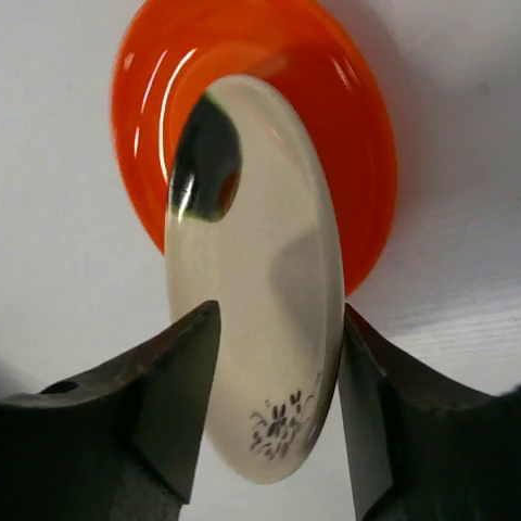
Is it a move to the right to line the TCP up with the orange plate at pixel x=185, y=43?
No
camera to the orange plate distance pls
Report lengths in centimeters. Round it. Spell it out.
Eighteen centimetres
